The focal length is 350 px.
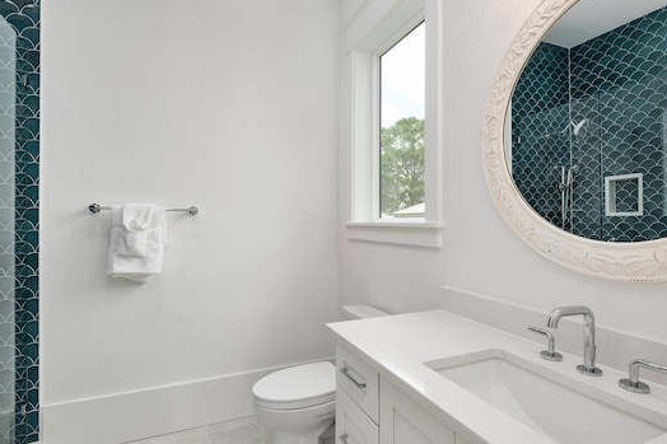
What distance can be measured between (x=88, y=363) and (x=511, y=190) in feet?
6.89

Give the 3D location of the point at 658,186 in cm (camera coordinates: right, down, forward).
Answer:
(74, -8, 79)

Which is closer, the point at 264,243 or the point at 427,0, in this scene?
the point at 427,0

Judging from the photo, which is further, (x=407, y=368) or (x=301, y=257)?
(x=301, y=257)

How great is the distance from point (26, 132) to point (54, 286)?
747 mm

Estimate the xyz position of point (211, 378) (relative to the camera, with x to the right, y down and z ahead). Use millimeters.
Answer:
(-695, 900, 2026)

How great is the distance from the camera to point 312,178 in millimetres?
2307

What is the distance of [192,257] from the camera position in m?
2.00

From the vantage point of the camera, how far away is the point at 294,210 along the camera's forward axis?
2261 millimetres

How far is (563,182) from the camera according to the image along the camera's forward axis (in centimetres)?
100

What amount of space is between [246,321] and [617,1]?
2.09 m

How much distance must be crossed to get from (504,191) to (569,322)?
1.42ft

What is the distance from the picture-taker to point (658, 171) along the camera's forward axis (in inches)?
31.3

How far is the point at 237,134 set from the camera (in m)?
2.10

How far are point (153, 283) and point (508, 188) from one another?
1.79 meters

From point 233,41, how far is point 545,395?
223 centimetres

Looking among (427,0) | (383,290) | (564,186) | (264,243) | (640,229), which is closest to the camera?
(640,229)

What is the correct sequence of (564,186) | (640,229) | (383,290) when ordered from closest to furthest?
1. (640,229)
2. (564,186)
3. (383,290)

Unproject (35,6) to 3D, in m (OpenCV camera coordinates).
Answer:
(-1.41, -1.02, 1.71)

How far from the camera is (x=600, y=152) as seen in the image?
3.02 feet

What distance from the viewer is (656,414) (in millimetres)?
653

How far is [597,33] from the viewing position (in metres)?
0.92
